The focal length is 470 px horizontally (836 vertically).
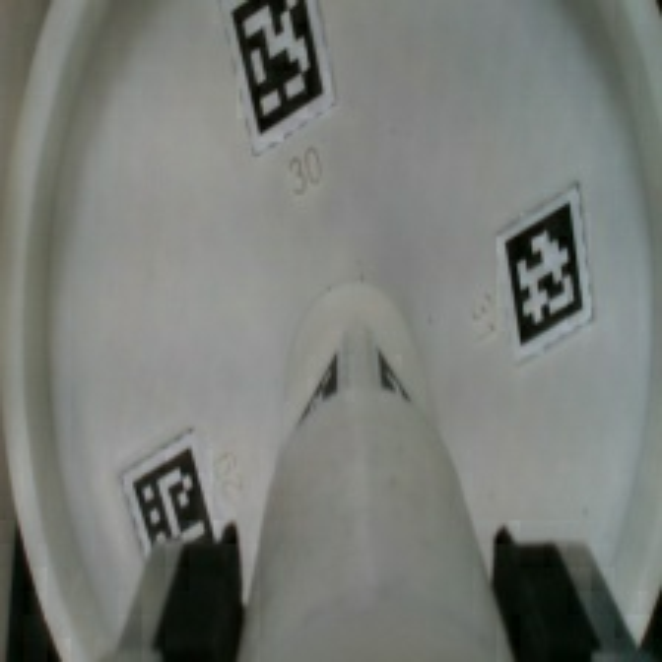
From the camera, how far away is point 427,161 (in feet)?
0.474

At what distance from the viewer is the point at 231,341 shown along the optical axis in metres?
0.151

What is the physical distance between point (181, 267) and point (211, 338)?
0.015m

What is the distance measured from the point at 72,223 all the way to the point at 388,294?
0.097m

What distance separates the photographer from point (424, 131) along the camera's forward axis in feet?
0.469

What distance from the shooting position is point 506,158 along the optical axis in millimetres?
145

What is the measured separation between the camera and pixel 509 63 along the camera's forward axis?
5.55 inches

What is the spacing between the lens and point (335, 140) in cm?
14.2

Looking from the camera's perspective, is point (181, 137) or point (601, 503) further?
point (601, 503)

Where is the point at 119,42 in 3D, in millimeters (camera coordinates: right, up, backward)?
(-62, 45, -134)

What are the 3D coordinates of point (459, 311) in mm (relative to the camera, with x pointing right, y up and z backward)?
(40, 3, -152)

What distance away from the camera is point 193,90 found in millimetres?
139

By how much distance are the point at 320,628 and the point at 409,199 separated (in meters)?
0.100

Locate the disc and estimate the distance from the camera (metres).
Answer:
(119, 267), 0.145 metres

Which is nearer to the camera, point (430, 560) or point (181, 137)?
point (430, 560)

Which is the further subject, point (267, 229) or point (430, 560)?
point (267, 229)

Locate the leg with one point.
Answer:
[362,474]

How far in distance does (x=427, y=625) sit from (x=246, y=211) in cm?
10.3

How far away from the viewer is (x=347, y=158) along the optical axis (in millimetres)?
143
